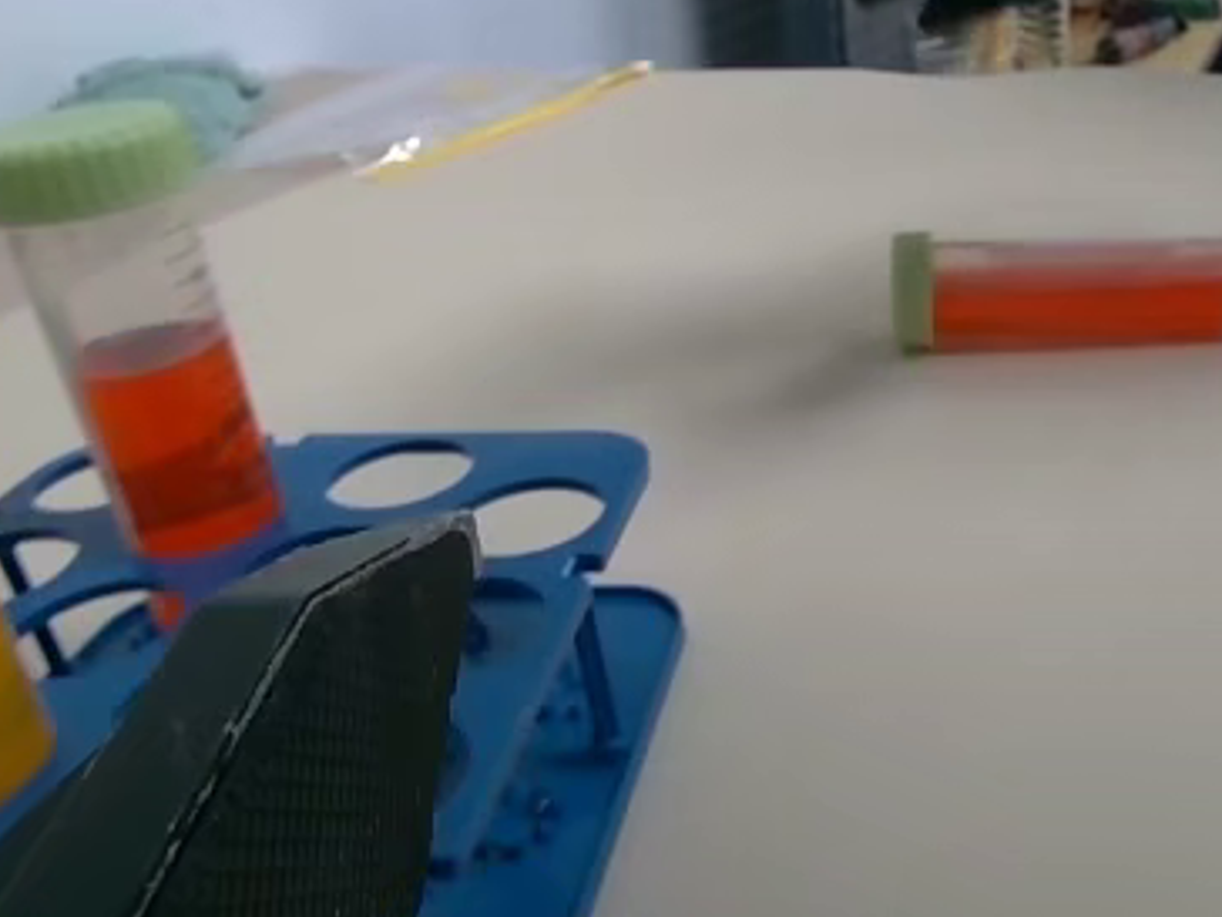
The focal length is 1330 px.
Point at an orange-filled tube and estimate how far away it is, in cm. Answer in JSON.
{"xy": [961, 293], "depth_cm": 38.1}
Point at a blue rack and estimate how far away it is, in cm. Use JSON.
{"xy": [535, 824], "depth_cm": 21.9}
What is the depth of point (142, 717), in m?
0.067
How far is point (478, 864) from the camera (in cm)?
21.0
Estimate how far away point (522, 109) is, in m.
0.735
